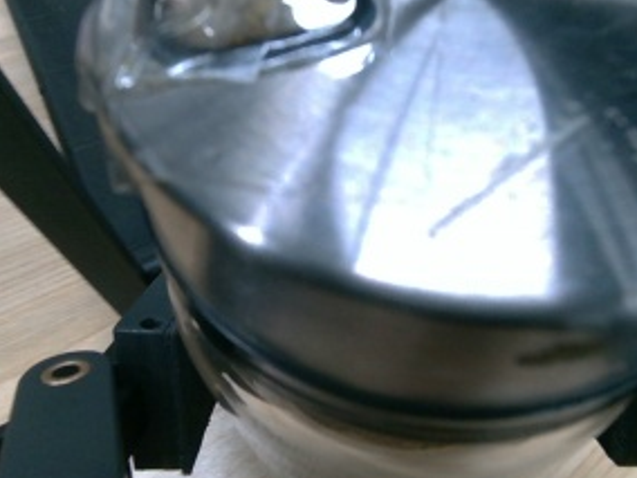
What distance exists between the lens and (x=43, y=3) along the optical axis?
215mm

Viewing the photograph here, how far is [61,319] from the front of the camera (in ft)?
0.44

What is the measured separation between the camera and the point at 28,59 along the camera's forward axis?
0.20m

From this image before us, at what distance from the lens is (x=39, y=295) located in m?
0.14

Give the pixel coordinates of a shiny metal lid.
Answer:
[438, 198]

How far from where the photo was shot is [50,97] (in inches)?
7.14
